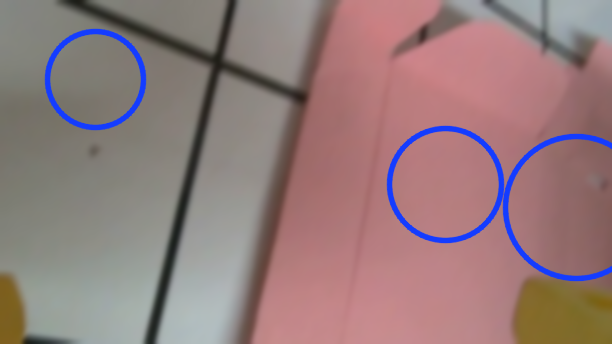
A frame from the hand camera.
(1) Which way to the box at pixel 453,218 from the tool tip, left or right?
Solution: right
